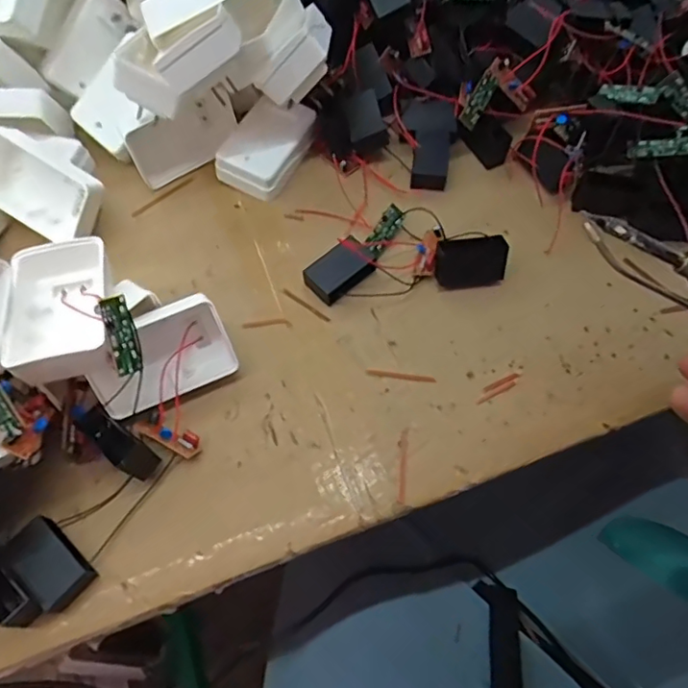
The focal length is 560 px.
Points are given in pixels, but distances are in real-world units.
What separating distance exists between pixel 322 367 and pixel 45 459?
0.628ft

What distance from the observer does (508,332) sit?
411 mm

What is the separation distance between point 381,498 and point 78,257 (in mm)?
248

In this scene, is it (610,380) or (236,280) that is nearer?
(610,380)

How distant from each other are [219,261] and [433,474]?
0.228 meters

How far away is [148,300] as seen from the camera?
369 millimetres

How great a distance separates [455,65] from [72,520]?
0.445m

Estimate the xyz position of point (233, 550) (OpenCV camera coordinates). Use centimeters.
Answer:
(-6.8, 12.6, 34.5)

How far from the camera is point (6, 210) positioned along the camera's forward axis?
1.423 feet

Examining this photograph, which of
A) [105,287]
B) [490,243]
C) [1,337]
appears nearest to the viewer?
[1,337]

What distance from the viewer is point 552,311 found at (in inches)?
16.34

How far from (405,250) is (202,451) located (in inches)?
8.24

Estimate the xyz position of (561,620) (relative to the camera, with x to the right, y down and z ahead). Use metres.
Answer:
(0.191, 0.243, 0.494)

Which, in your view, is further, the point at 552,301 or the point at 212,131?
the point at 212,131

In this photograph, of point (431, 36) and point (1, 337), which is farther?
point (431, 36)

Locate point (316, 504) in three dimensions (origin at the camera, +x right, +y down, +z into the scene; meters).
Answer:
(-0.017, 0.102, 0.355)

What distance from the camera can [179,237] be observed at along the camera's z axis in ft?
1.482

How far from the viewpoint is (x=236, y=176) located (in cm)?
45.1

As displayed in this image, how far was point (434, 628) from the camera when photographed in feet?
1.596

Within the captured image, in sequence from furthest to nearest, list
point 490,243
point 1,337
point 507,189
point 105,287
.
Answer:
point 507,189 > point 490,243 > point 105,287 > point 1,337

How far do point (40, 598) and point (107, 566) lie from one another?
0.123 ft

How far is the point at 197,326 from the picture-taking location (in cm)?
39.1

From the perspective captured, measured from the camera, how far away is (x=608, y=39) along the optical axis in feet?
1.494
